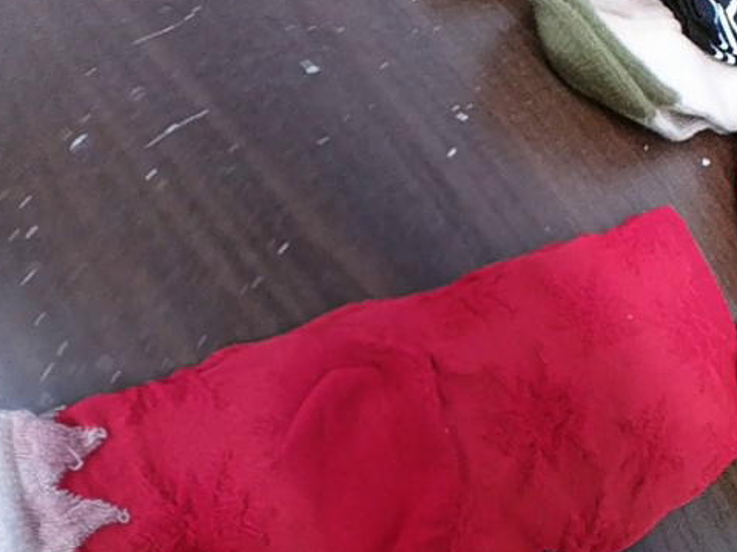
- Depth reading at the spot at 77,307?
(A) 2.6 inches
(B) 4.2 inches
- (B)
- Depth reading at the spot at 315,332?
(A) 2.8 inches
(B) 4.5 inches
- (B)
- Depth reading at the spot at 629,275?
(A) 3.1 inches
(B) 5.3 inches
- (B)
